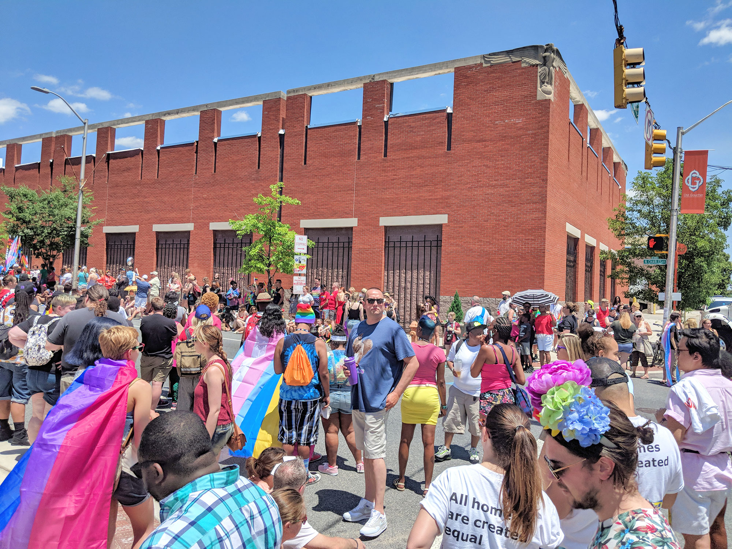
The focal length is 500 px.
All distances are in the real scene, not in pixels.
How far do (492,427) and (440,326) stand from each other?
1402cm

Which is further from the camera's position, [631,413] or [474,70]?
[474,70]

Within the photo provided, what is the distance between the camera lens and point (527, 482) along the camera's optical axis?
82.3 inches

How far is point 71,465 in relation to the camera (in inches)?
117

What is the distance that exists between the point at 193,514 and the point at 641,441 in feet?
6.88

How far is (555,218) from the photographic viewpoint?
59.6 ft

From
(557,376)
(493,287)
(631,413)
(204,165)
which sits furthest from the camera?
(204,165)

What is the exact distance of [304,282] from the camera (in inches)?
589

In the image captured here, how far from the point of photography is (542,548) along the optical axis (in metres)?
2.16

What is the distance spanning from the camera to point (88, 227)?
25062mm

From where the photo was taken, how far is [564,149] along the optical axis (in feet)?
63.4

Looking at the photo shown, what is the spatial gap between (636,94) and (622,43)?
2.77 feet

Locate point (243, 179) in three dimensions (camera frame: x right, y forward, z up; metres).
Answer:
(-5.67, 22.97, 4.40)

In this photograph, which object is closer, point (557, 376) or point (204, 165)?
point (557, 376)

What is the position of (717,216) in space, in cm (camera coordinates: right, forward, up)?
(1467, 2072, 241)

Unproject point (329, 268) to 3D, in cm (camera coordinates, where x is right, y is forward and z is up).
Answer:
(-156, 2139, 28)

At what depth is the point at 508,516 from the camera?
82.7 inches

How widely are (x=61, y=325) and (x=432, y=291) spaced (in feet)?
49.4

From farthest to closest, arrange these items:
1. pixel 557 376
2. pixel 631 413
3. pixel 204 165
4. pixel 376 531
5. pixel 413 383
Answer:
pixel 204 165, pixel 413 383, pixel 376 531, pixel 631 413, pixel 557 376

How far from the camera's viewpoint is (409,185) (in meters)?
19.4

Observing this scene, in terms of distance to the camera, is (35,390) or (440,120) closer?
(35,390)

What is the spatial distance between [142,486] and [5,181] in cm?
3729

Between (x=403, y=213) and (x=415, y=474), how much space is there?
1470cm
